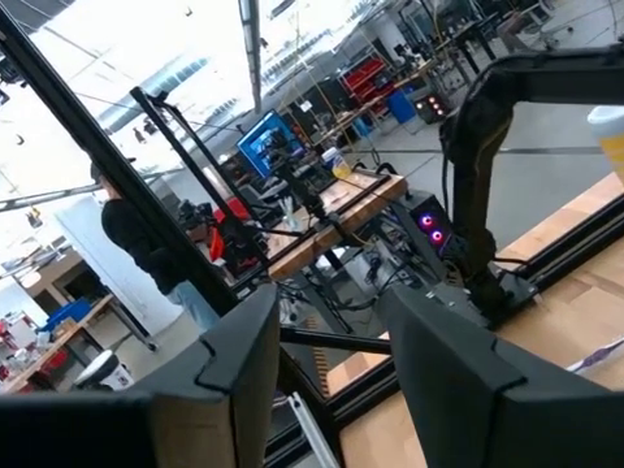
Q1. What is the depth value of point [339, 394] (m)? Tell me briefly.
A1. Roughly 0.79 m from the viewpoint.

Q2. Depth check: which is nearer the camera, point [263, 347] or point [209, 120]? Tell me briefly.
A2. Point [263, 347], I think.

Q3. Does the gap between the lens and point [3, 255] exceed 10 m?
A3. No.

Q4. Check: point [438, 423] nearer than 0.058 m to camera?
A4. No.

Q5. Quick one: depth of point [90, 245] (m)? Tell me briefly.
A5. Close to 5.02 m.

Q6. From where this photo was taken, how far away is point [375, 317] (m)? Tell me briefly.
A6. Maybe 2.23 m.

